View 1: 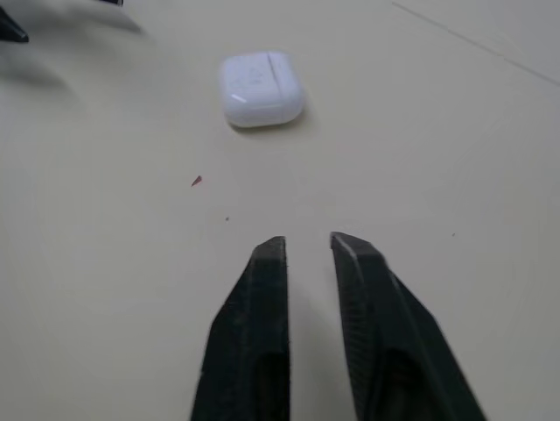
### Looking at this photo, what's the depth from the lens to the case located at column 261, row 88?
I'd say 0.178 meters.

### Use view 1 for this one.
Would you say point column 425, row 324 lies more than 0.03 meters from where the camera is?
Yep

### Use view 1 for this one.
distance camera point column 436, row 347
Around 0.062 meters.

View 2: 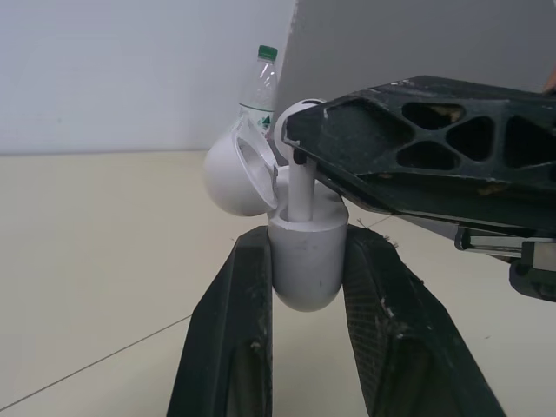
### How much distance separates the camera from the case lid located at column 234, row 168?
The depth is 0.075 meters.

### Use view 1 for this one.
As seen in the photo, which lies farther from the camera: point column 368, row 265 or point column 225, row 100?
Point column 225, row 100 is more distant.

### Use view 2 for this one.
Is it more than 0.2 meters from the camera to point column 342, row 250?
Nope

